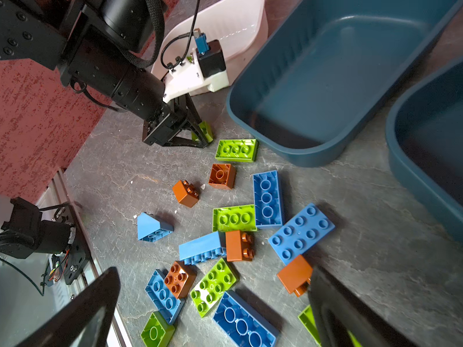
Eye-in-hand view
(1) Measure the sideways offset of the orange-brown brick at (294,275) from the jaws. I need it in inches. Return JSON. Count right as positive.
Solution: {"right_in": 3}
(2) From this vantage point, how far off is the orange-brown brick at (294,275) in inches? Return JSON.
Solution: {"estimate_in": 7}
